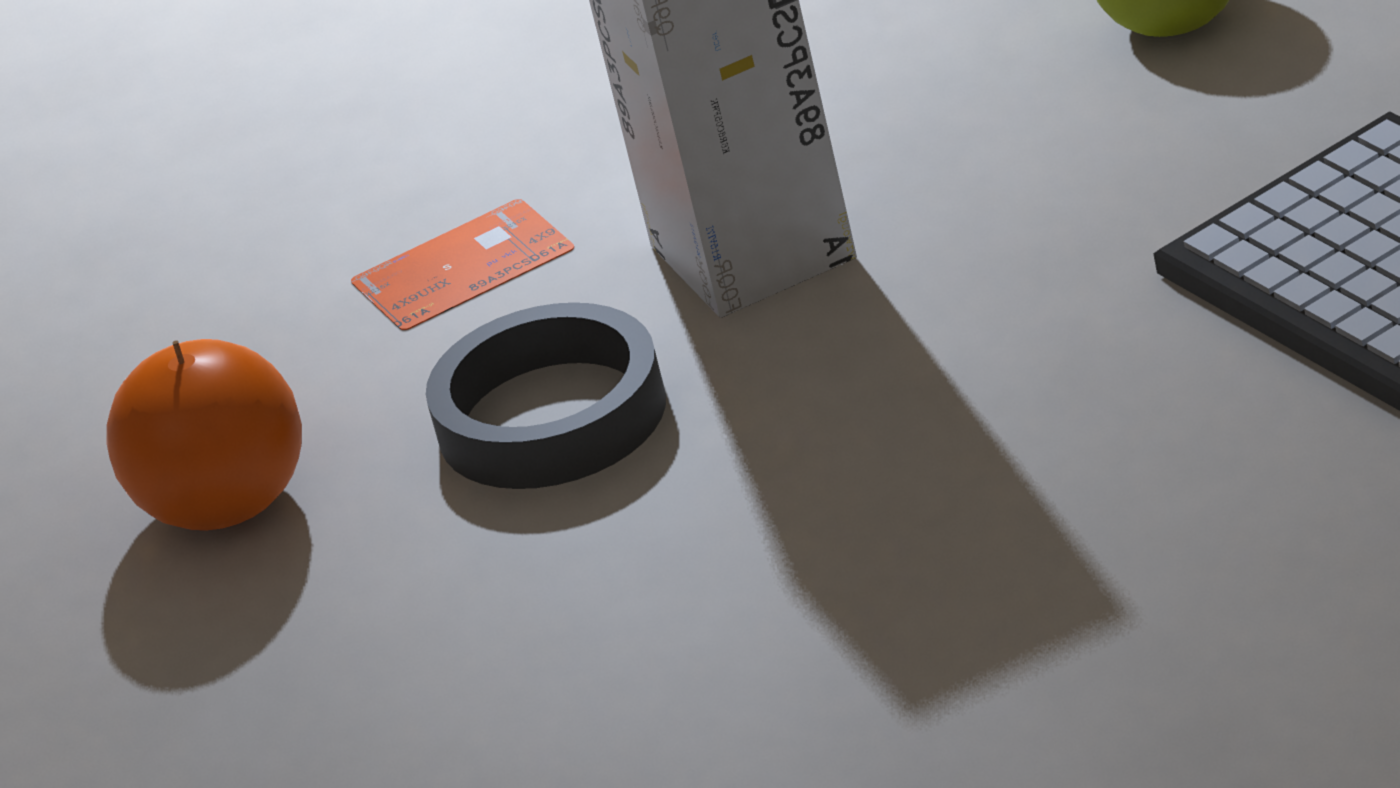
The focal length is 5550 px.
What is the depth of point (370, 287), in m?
2.398
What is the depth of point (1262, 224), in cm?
227.2
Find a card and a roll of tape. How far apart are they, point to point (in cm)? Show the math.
Card: pixel (462, 264), depth ≈ 239.8 cm
Roll of tape: pixel (556, 440), depth ≈ 224.0 cm
Difference in the image plane ≈ 8.7 cm
Depth difference = 239.8 - 224.0 = 15.8 cm
Total distance = sqrt(difference in the image plane^2 + depth difference^2) = sqrt(8.7^2 + 15.8^2) = 18.0 cm
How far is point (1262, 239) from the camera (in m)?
2.262
